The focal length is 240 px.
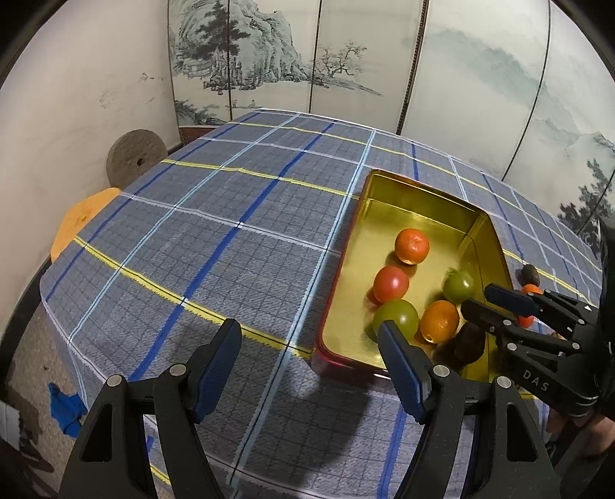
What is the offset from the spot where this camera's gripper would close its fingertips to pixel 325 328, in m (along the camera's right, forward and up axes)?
(0.015, 0.057, -0.021)

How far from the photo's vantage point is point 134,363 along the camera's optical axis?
146 mm

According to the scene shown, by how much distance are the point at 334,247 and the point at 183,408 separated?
0.697ft

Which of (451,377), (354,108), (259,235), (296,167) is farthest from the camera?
(354,108)

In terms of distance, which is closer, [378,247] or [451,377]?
[451,377]

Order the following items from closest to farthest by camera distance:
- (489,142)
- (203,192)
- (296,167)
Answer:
1. (203,192)
2. (296,167)
3. (489,142)

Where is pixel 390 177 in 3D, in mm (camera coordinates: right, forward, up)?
(103, 270, 103)

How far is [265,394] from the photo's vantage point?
0.151m

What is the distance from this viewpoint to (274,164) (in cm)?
35.1

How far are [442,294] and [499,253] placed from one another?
8.8 centimetres

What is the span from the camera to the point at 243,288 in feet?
0.681

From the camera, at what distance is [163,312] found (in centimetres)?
18.2

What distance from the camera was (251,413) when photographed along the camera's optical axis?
14.0 centimetres

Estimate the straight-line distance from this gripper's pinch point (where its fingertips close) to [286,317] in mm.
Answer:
67

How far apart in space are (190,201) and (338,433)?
1.010 ft

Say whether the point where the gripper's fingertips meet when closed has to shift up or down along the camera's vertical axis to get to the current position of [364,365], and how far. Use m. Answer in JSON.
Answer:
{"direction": "down", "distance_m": 0.027}

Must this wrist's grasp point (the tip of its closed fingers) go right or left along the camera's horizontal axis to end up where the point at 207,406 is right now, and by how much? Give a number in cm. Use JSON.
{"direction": "left", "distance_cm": 3.4}

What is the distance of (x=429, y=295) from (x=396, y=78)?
0.854 meters

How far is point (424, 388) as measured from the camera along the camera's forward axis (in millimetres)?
64

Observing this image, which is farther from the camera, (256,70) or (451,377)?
(256,70)

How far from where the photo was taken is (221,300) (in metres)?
0.197

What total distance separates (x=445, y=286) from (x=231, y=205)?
263 millimetres

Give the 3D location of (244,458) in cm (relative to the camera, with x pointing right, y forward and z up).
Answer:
(-4.3, 11.4, -13.5)

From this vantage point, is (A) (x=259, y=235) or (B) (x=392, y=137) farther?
(B) (x=392, y=137)

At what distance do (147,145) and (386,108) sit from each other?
137.9 centimetres

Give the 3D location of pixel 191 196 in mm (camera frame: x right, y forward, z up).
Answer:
(-161, 289, 88)

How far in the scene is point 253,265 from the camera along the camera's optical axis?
0.738 ft
